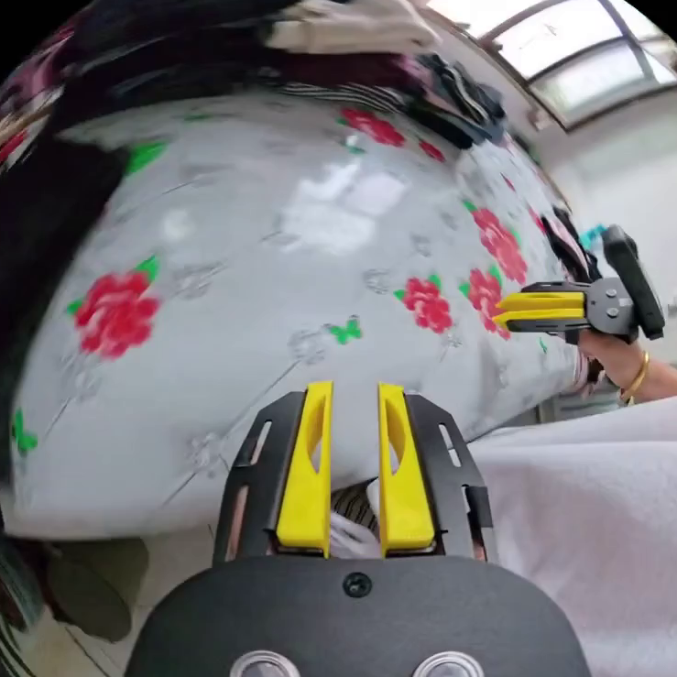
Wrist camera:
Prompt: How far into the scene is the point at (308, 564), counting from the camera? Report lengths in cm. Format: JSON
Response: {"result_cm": 4.2}

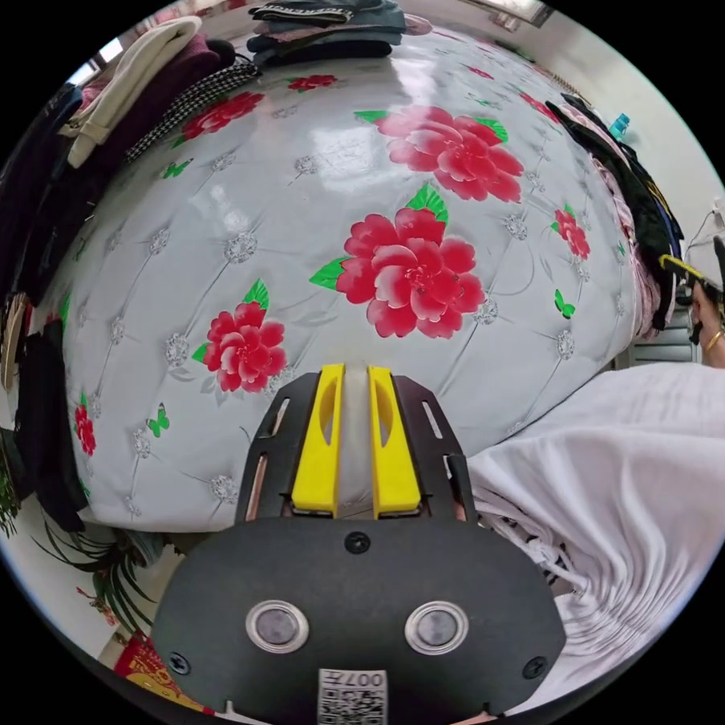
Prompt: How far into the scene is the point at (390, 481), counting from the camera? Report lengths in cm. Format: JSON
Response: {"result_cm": 6.7}

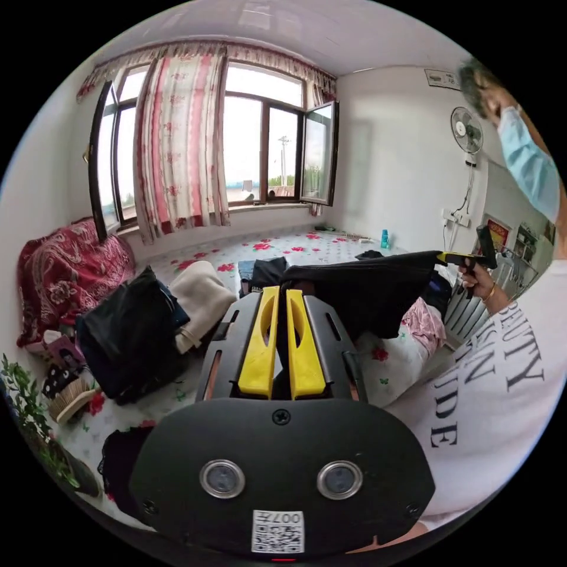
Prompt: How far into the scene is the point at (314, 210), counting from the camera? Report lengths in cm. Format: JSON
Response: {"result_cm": 210.6}

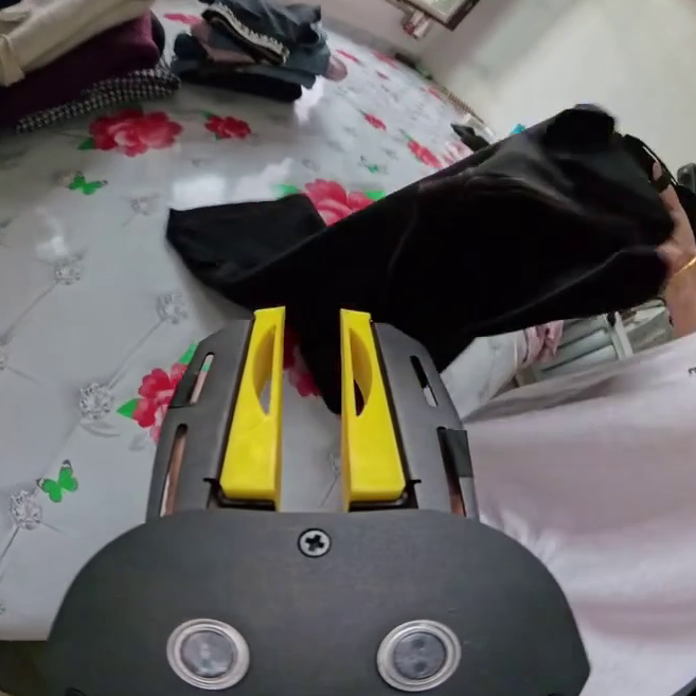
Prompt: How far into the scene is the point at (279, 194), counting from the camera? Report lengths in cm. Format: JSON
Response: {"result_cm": 36.7}

